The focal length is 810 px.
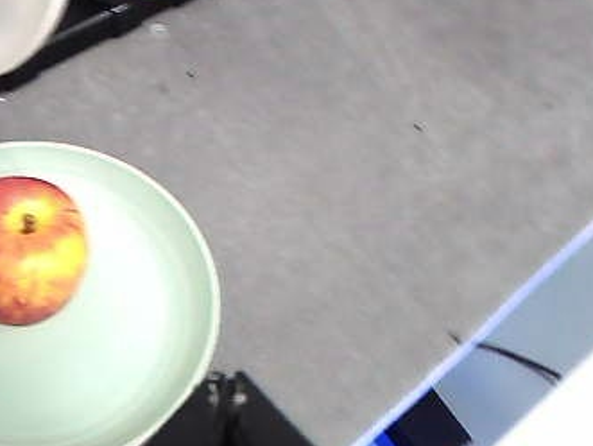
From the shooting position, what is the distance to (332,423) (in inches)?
17.89

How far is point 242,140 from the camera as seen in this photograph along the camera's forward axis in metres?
0.544

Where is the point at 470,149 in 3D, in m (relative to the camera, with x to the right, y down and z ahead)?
(0.122, -0.052, 0.589)

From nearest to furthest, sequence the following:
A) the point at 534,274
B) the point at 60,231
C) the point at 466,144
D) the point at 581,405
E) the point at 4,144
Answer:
the point at 60,231, the point at 4,144, the point at 581,405, the point at 534,274, the point at 466,144

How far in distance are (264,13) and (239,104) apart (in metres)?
0.093

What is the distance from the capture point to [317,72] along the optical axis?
59.3 centimetres

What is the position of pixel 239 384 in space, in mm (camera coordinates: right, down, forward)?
(-9, 25, 126)

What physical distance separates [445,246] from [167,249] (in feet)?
0.605

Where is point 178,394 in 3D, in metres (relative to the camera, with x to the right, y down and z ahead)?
(-0.062, 0.090, 0.421)

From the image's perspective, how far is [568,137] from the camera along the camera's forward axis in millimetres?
618

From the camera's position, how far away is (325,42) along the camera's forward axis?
61.1cm

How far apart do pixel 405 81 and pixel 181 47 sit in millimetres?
166

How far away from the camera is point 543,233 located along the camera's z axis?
563 millimetres

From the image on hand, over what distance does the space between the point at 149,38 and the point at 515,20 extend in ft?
0.972

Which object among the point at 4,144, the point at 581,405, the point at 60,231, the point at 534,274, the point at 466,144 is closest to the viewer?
the point at 60,231

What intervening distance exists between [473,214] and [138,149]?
8.95 inches

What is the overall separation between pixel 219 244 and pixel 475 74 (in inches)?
10.13

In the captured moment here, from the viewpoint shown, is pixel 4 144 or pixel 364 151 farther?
pixel 364 151

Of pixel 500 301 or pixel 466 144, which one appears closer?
pixel 500 301

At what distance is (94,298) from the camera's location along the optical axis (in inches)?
17.71

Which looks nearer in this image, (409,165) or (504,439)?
(504,439)

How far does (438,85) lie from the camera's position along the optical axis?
2.019ft

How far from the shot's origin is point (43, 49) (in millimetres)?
520
